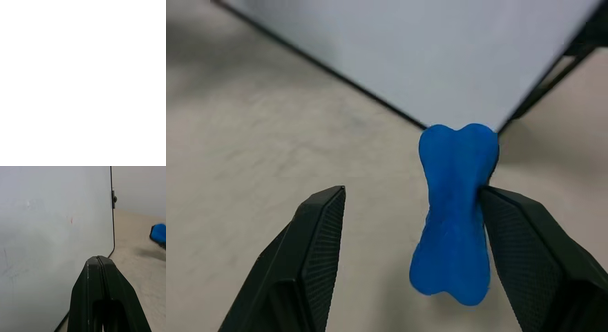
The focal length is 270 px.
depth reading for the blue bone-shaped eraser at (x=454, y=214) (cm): 10.5
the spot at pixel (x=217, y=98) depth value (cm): 22.1
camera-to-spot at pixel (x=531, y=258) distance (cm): 7.0
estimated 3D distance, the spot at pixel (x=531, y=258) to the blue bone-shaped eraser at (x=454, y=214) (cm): 3.7
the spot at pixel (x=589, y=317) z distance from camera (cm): 6.0
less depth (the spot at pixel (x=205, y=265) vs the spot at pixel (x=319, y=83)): spot at pixel (x=205, y=265)
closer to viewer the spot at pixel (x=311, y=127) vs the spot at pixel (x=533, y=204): spot at pixel (x=533, y=204)
